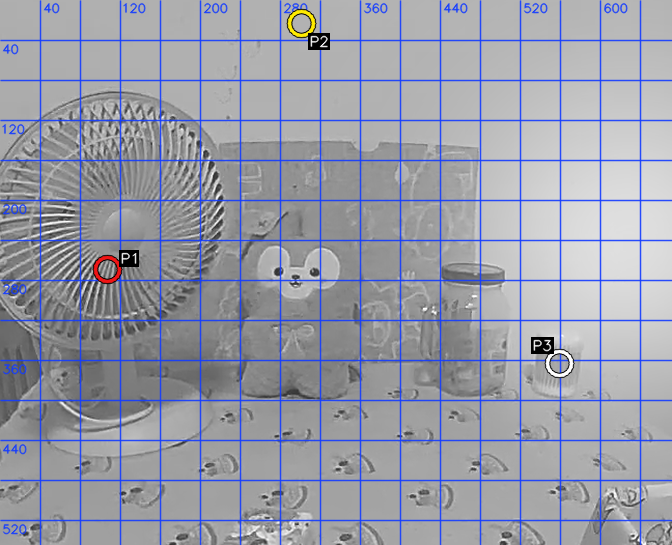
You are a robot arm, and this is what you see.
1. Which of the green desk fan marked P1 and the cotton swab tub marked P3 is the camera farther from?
The cotton swab tub.
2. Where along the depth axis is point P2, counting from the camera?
73.0 cm.
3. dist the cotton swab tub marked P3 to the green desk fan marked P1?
49.5 cm.
